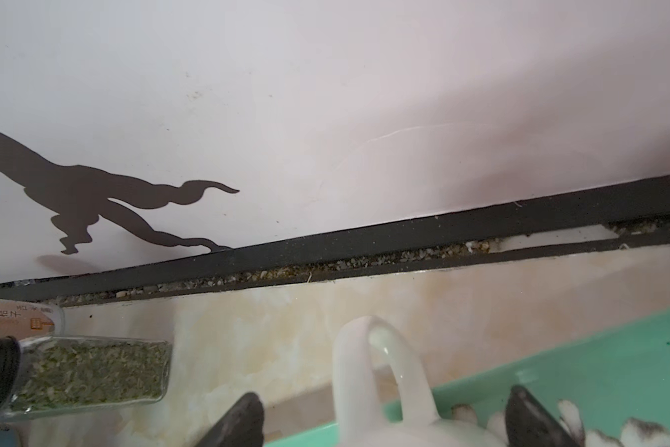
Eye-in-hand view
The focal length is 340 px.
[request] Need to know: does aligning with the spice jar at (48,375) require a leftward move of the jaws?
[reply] Yes.
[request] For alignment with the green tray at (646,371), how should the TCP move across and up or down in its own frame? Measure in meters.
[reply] 0.116 m to the right / 0.034 m down.
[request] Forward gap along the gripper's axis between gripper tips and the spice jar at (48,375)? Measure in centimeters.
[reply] 7.8 cm.
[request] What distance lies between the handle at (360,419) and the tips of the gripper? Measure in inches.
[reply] 0.7 in.
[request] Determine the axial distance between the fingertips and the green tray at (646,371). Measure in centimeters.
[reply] 3.9 cm.
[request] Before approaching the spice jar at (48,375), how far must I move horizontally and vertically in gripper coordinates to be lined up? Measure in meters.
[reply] 0.196 m to the left / 0.081 m down.
